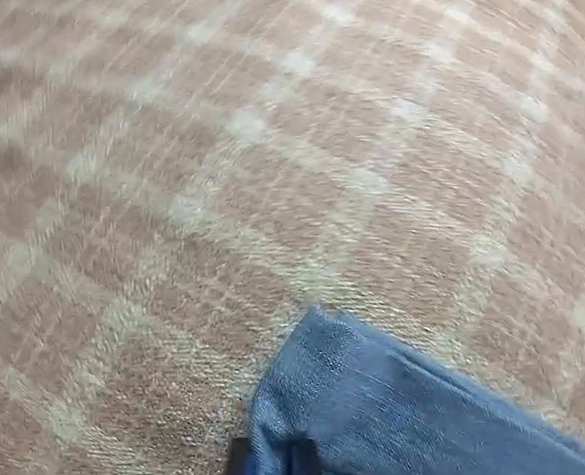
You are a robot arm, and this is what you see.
Question: What's the depth of the surface at column 569, row 251 in this frame?
Answer: 15.0 cm.

Question: Estimate, in the real 3D scene, the distance from the surface at column 569, row 251 to the surface at column 565, row 394.
Answer: 5.2 cm.

Question: Depth of the surface at column 360, row 91 from the viewer?
Answer: 17.1 cm.

Question: Would you say the surface at column 565, row 394 or the surface at column 578, row 130 is farther from the camera?
Answer: The surface at column 578, row 130.

Question: Could you work out the distance between the surface at column 27, row 266 and the surface at column 360, row 91?
Answer: 13.6 cm.

Question: What's the camera depth reading for the surface at column 304, row 277?
Answer: 14.2 cm.

Question: Work out whether the surface at column 27, row 266 or the surface at column 185, row 20 is the more distant one.
Answer: The surface at column 185, row 20.

Question: If I drew a straight line from the surface at column 578, row 130 to the surface at column 185, row 20, how long would it be?
Answer: 17.6 cm.

